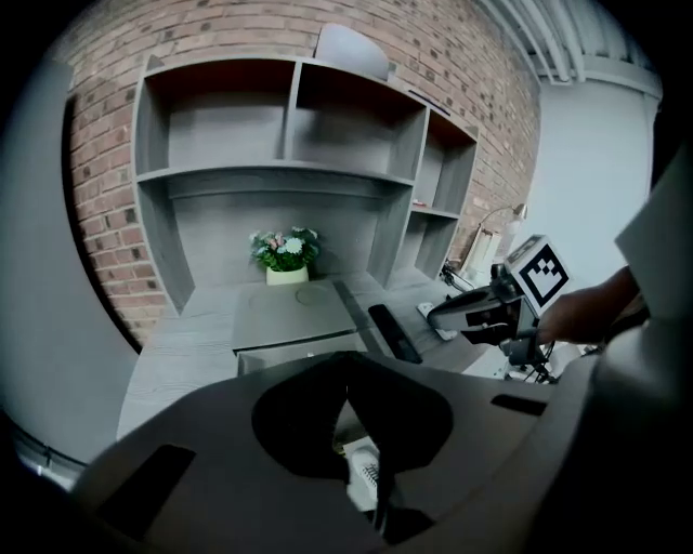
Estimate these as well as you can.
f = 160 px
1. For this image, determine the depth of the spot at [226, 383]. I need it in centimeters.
4.9 cm
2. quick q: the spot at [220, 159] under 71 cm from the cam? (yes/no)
Yes
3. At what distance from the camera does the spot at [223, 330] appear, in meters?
0.313 m
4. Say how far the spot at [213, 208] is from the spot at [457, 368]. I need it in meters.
0.707 m
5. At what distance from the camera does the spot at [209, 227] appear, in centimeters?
35.7 cm
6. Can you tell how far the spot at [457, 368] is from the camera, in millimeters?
298 mm
